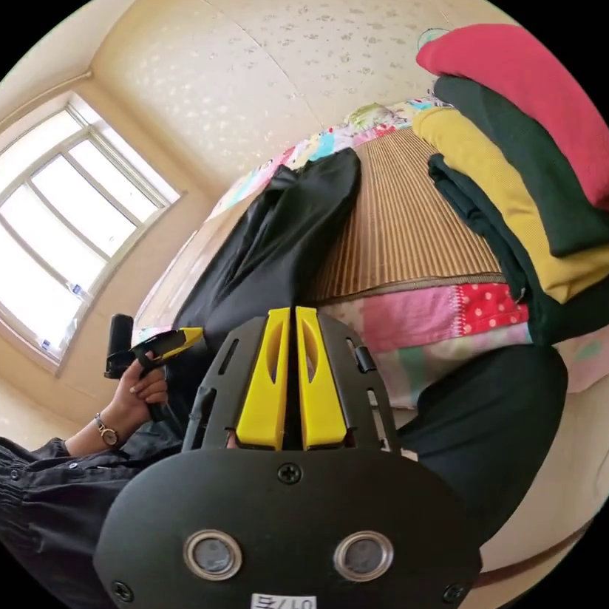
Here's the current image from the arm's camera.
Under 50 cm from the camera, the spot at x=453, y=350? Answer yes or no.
yes
